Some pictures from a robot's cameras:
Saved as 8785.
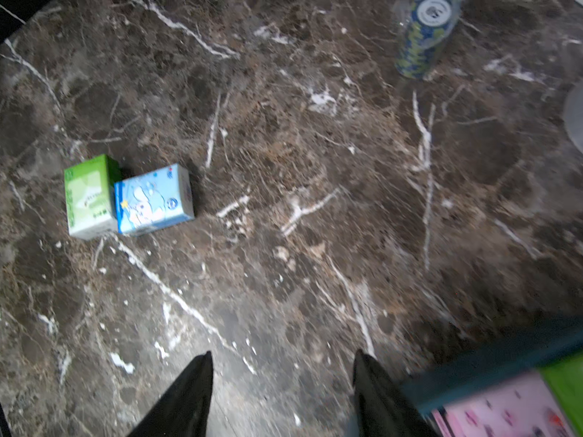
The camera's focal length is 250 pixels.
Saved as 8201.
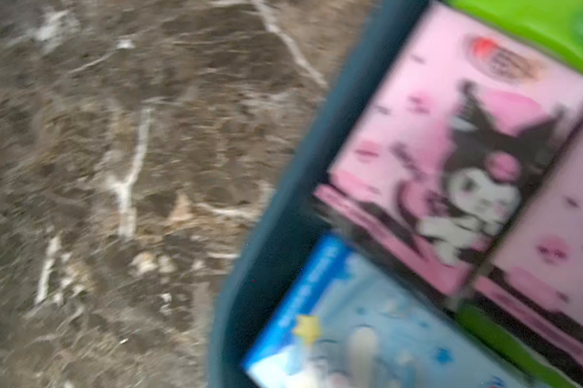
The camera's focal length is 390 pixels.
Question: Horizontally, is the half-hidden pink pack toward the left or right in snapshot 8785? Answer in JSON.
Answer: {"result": "right"}

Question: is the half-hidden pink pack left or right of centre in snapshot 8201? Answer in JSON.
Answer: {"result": "right"}

